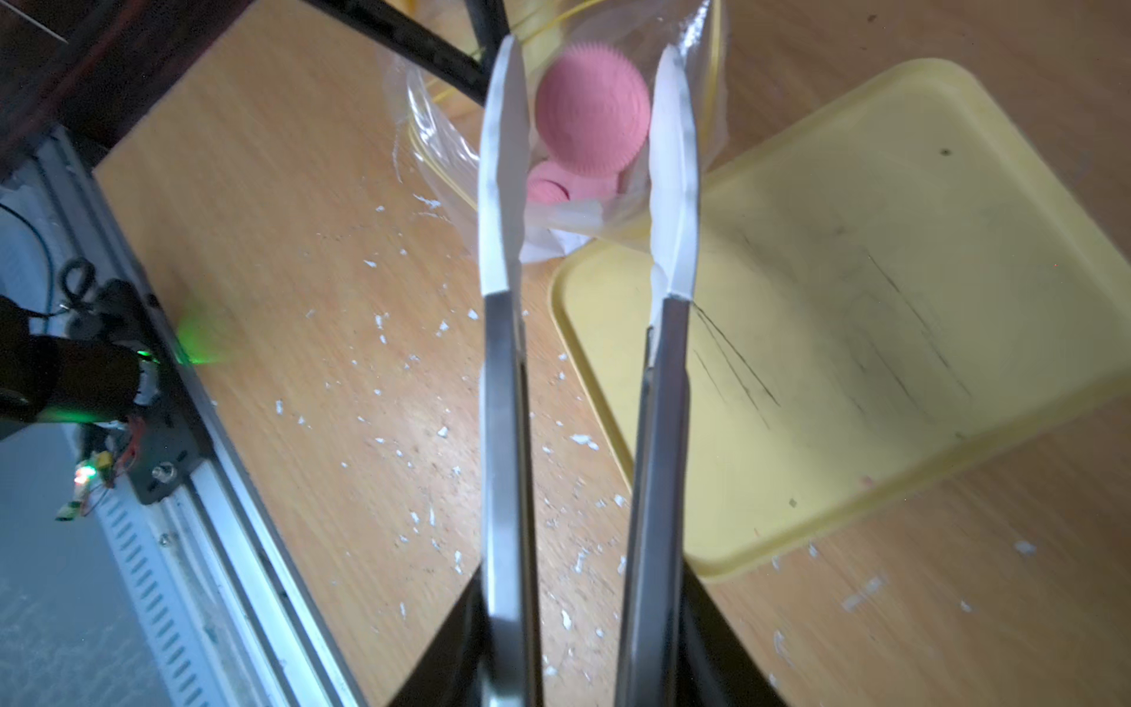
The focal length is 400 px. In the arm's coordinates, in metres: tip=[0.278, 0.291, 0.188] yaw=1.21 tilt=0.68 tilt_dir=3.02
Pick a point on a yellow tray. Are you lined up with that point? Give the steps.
Yellow tray: at (918, 257)
Where the gripper would land if it went straight down: (575, 575)
Error right in the image ≈ 0.188 m
Error up in the image ≈ 0.136 m
Image right, in the arm's axes = (cos(yaw), sin(yaw)) = (cos(1.21), sin(1.21)) = (0.353, 0.936)
Image up, in the arm's axes = (-sin(yaw), cos(yaw)) = (-0.936, 0.353)
Move = error right × image right + error up × image up = 0.188 × (0.353, 0.936) + 0.136 × (-0.936, 0.353) = (-0.061, 0.224) m
Target = tip + move = (0.278, 0.291) + (-0.061, 0.224) = (0.217, 0.515) m
Length of the move = √((-0.061)² + 0.224²) = 0.232 m
Lined up (within 0.02 m)? 0.232 ≥ 0.02, so no
